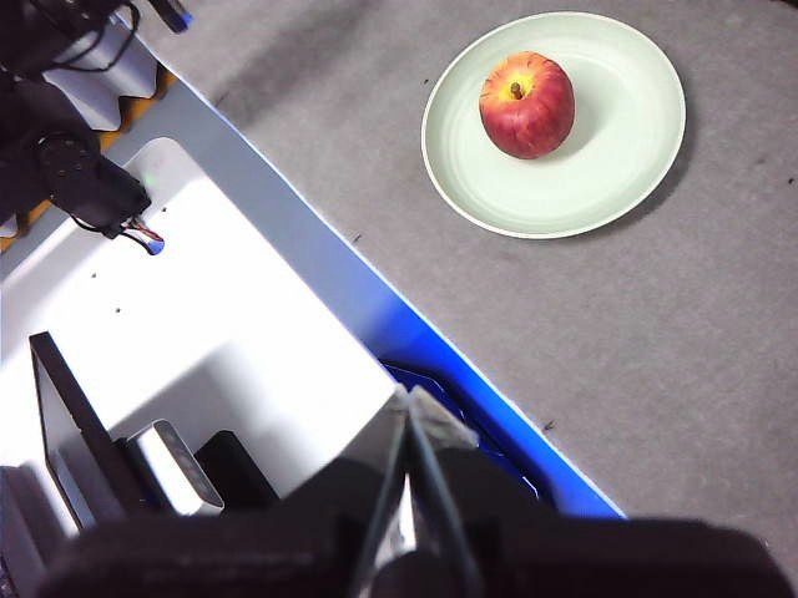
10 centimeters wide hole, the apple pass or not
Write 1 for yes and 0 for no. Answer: 1
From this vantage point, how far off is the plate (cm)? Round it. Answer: about 44 centimeters
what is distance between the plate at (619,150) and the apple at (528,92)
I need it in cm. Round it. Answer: about 10 centimeters
